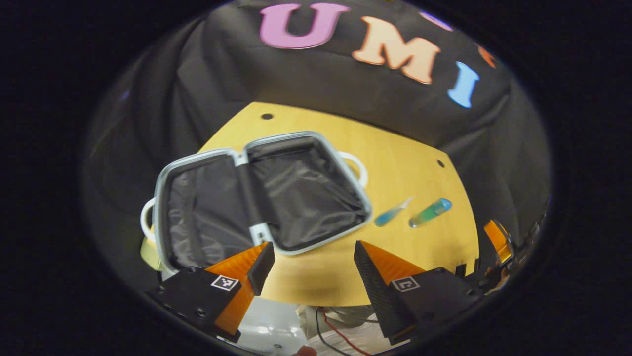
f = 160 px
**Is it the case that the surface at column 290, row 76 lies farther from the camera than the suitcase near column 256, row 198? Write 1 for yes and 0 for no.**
1

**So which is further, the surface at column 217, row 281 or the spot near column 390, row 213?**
The spot near column 390, row 213.

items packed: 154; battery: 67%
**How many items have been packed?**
154 items

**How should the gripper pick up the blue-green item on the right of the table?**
Close gently around its middle

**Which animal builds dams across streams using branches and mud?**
The beaver

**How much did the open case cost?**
Can't tell from the photo

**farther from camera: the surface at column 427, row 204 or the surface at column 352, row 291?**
The surface at column 427, row 204.

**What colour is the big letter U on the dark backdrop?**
Pinkish purple

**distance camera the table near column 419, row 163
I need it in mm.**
Approximately 598mm.

